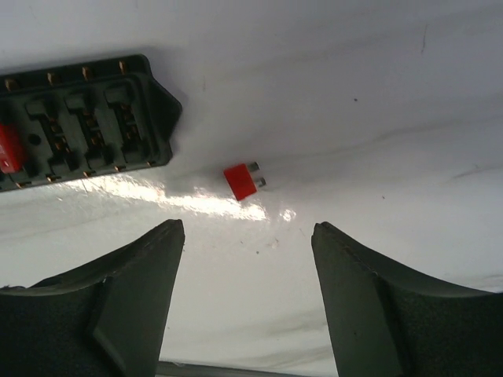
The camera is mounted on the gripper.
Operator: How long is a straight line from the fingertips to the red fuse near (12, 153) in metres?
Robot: 0.099 meters
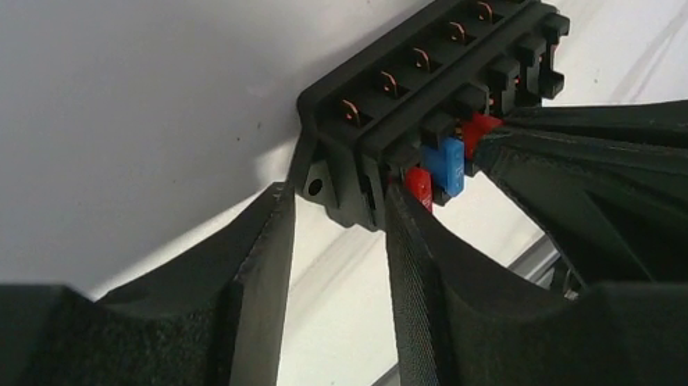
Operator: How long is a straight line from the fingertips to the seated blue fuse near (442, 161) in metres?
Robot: 0.035 meters
